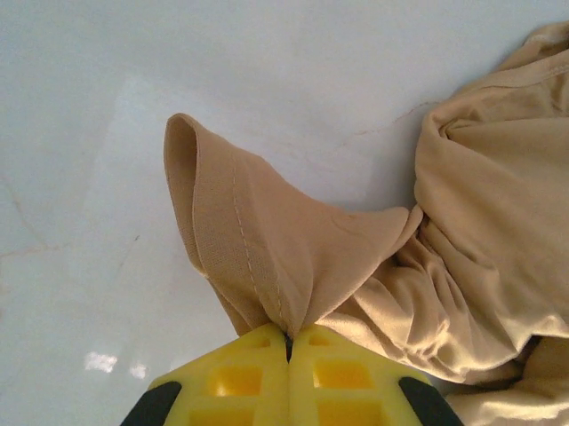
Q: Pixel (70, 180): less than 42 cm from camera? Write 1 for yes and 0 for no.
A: 1
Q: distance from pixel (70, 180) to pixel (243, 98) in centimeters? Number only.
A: 10.8
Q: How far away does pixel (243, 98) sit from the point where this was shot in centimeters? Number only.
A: 20.6
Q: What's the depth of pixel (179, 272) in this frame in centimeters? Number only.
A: 20.8
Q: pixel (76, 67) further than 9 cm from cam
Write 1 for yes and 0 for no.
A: 1
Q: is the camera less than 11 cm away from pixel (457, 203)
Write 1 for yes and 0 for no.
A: 0
